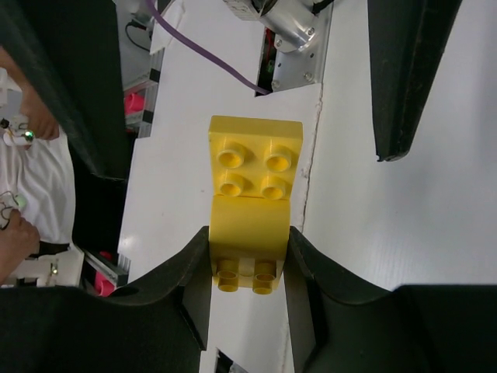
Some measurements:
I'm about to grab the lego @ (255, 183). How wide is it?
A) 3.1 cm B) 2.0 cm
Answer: A
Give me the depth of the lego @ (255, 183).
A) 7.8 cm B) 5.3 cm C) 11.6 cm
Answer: C
